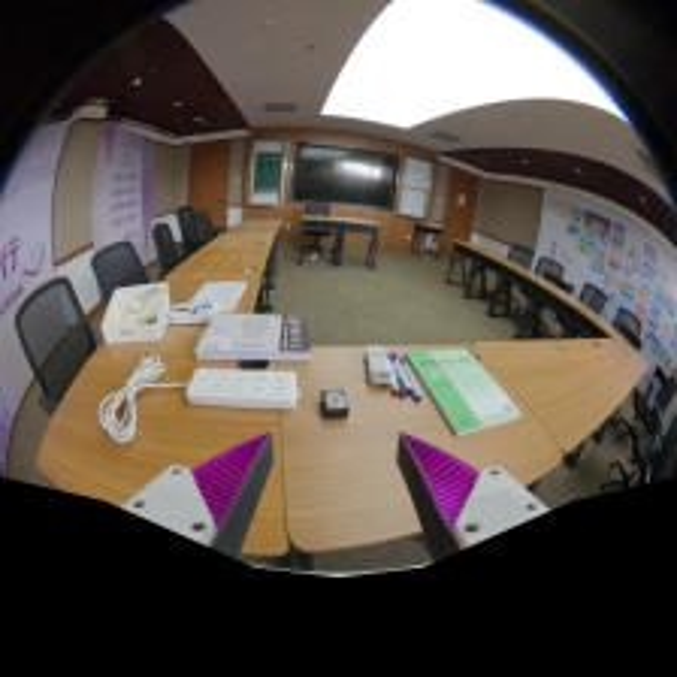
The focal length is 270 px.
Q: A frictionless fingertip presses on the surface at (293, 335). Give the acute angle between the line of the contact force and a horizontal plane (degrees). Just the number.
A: 89
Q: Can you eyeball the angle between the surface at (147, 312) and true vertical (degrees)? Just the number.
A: 67
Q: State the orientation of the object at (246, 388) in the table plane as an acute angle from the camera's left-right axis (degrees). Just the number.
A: 7
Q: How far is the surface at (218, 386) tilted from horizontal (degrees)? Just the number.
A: 0
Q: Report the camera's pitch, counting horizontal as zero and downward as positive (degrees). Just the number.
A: 31
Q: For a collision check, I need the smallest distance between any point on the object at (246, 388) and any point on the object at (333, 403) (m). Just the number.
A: 0.047
